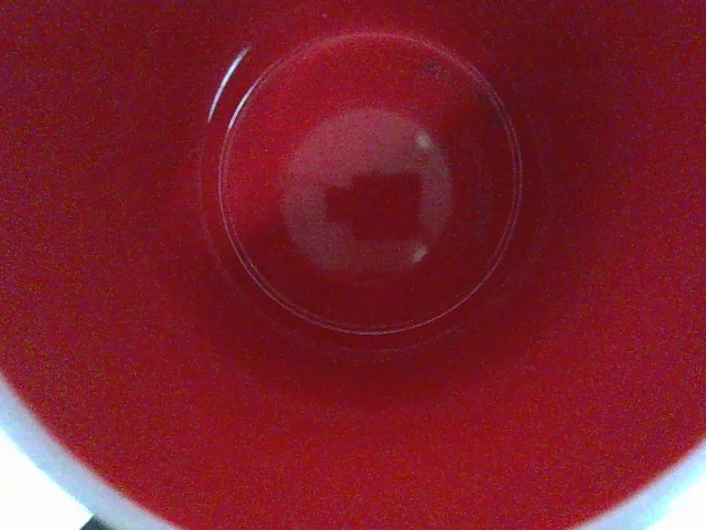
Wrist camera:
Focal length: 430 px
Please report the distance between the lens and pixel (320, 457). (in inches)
About 2.7 inches.

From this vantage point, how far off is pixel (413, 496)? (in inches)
About 2.4 inches.

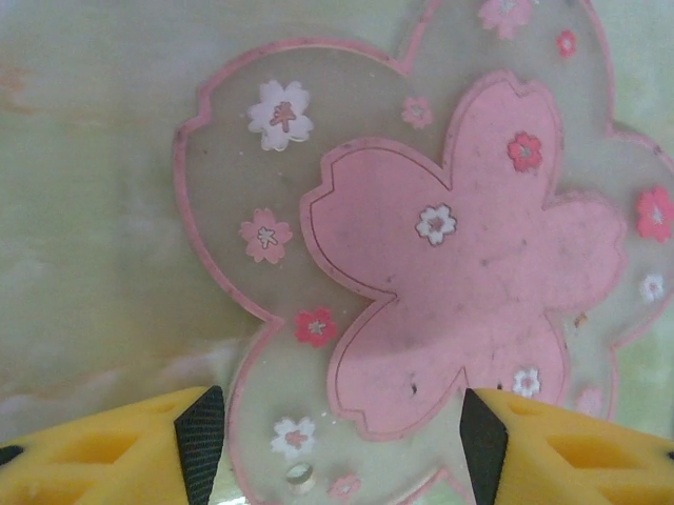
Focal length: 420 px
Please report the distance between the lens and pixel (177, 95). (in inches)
About 3.2 inches.

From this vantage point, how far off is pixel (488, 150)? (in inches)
About 4.2 inches.

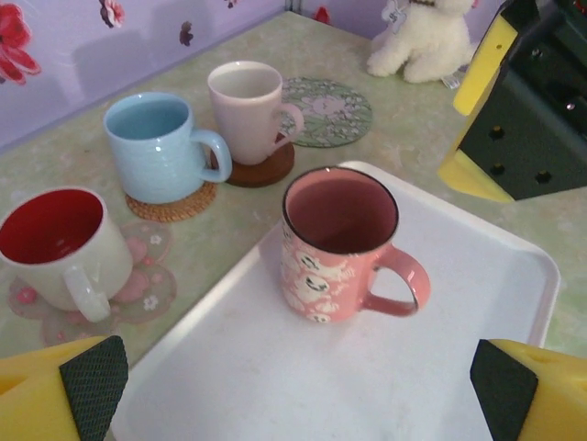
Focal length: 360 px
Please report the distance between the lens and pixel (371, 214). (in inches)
About 11.8 inches.

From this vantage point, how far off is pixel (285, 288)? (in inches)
About 12.7 inches.

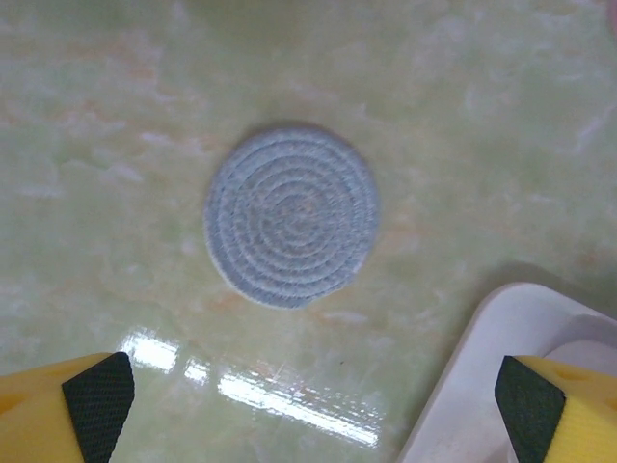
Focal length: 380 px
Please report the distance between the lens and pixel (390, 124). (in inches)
About 9.2 inches.

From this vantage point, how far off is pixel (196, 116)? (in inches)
About 8.6 inches.

